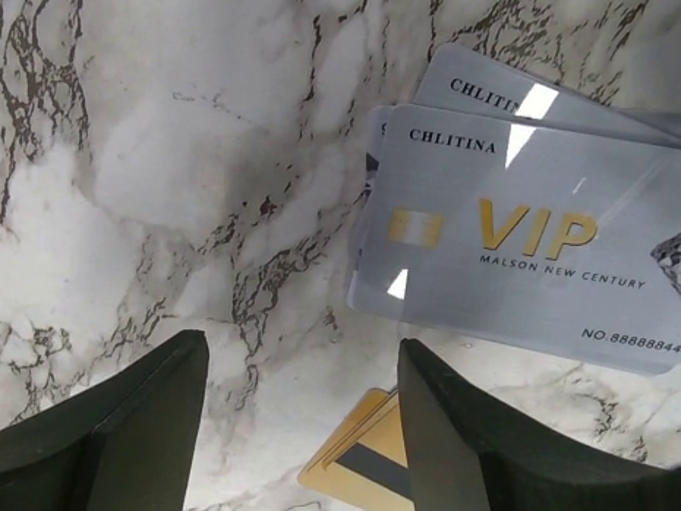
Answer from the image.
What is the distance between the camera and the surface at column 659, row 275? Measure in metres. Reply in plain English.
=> The estimated depth of the surface at column 659, row 275 from the camera is 0.133 metres.
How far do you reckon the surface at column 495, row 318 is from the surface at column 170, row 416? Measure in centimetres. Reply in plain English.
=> The Euclidean distance from the surface at column 495, row 318 to the surface at column 170, row 416 measures 8.1 centimetres.
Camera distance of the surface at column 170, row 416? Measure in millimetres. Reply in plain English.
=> Measured from the camera, the surface at column 170, row 416 is 115 millimetres away.
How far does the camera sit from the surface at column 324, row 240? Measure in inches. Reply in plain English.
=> The surface at column 324, row 240 is at a depth of 5.5 inches.
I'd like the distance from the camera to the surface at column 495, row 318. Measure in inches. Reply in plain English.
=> In this image, the depth of the surface at column 495, row 318 is roughly 5.7 inches.
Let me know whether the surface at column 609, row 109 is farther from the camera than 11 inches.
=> nope
